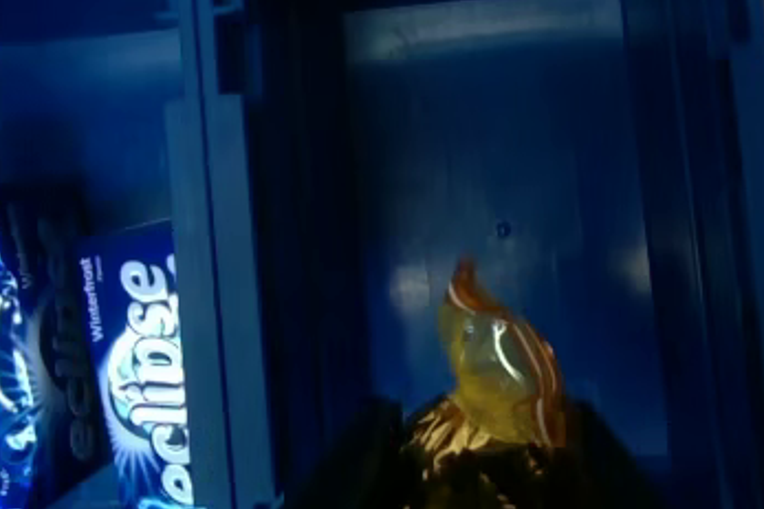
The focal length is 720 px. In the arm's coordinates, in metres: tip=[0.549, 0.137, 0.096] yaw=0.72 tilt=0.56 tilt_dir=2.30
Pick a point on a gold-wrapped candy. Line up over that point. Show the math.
Gold-wrapped candy: pixel (496, 371)
Where the gripper would land: (493, 402)
Error right in the image ≈ 0.001 m
Error up in the image ≈ 0.009 m
Image right, in the arm's axes = (cos(yaw), sin(yaw)) = (cos(0.72), sin(0.72)) = (0.752, 0.659)
Image up, in the arm's axes = (-sin(yaw), cos(yaw)) = (-0.659, 0.752)
Move = error right × image right + error up × image up = 0.001 × (0.752, 0.659) + 0.009 × (-0.659, 0.752) = (-0.005, 0.007) m
New position = tip + move = (0.549, 0.137) + (-0.005, 0.007) = (0.544, 0.144) m
Length of the move = √((-0.005)² + 0.007²) = 0.009 m
Lined up before moving (within 0.02 m)? 0.009 < 0.02, so yes
